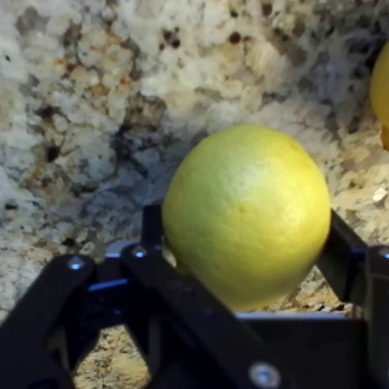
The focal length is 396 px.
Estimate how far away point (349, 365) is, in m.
0.081
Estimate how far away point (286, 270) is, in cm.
13.3
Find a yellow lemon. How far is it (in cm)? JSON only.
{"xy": [245, 210], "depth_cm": 12.6}
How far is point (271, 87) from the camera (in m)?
0.160
